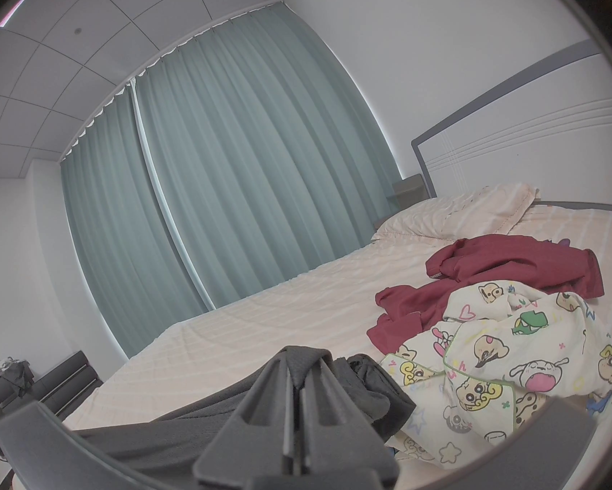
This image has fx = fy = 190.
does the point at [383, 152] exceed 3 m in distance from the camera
no
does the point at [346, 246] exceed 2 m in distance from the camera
no
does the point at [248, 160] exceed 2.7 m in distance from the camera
no
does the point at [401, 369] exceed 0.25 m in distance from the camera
no
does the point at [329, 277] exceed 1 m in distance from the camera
no
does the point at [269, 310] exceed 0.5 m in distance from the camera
yes
